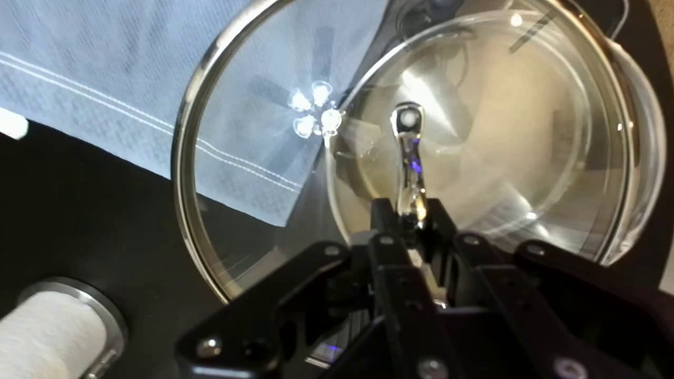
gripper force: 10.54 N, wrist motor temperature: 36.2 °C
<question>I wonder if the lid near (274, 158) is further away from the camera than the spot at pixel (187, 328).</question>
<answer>nope</answer>
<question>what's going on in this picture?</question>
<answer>a black gripper is at the metal handle of a clear glass lid, held over a see-through bowl or pot on a dark surface with a bluish-grey cloth and a white roll nearby.</answer>
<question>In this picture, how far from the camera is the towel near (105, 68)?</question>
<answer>The camera's distance to the towel near (105, 68) comes out to 41.6 centimetres.</answer>
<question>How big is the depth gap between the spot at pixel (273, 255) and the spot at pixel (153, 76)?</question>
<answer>The additional distance from the camera to the spot at pixel (273, 255), beyond the spot at pixel (153, 76), is 8.1 centimetres.</answer>
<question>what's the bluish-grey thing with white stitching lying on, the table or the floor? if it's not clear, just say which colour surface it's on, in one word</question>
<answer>black</answer>
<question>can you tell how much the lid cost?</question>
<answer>no, can't tell from a photo</answer>
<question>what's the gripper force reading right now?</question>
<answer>10.54 N</answer>
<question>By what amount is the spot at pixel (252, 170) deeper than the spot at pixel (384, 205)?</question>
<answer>Along the depth axis, the spot at pixel (252, 170) lies beyond the spot at pixel (384, 205) by 28.6 centimetres.</answer>
